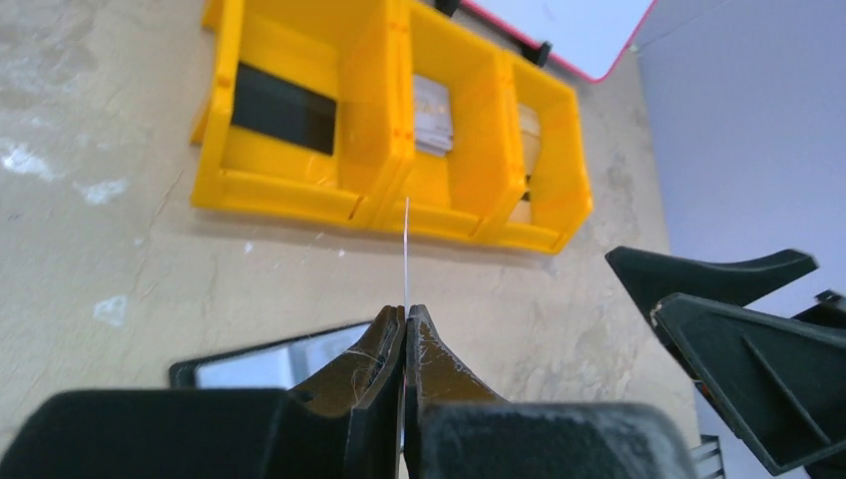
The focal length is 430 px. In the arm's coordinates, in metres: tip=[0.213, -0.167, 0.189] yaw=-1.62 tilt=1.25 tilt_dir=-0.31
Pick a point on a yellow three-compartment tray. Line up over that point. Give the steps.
Yellow three-compartment tray: pixel (347, 49)
Where the gripper would land: (251, 349)
Error right in the picture ≈ 0.039 m
Error up in the picture ≈ 0.246 m
Picture right, in the arm's axes = (cos(yaw), sin(yaw)) = (cos(-1.62), sin(-1.62)) = (-0.049, -0.999)
Picture up, in the arm's axes = (-sin(yaw), cos(yaw)) = (0.999, -0.049)
Move = error right × picture right + error up × picture up = 0.039 × (-0.049, -0.999) + 0.246 × (0.999, -0.049) = (0.244, -0.051) m
Target = tip + move = (0.213, -0.167) + (0.244, -0.051) = (0.457, -0.218) m
Distance to move = √(0.244² + (-0.051)²) = 0.249 m
Lined up to begin with (within 0.02 m)? 0.249 ≥ 0.02, so no
